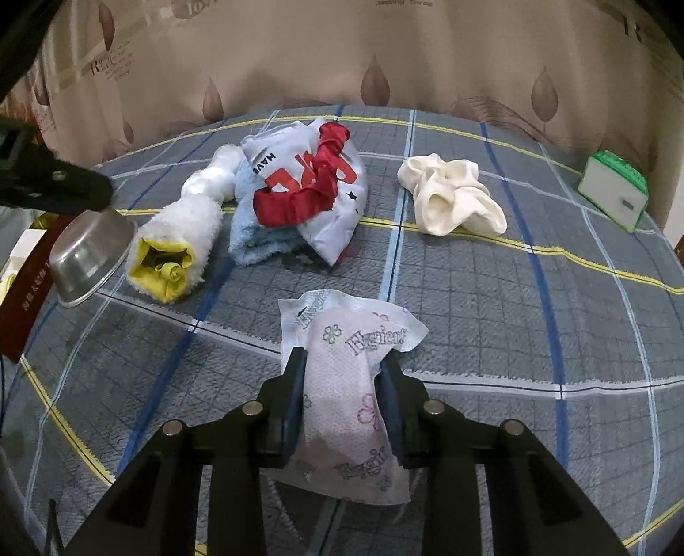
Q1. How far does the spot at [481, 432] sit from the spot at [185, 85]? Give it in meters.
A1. 0.600 meters

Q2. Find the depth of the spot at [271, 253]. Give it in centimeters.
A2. 17.1 centimeters

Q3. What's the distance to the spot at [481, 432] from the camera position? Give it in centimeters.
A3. 6.2 centimeters

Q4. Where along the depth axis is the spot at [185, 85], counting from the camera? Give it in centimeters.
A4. 35.1 centimeters

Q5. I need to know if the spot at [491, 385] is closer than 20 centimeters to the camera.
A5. Yes

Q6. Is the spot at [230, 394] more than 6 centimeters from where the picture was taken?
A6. Yes

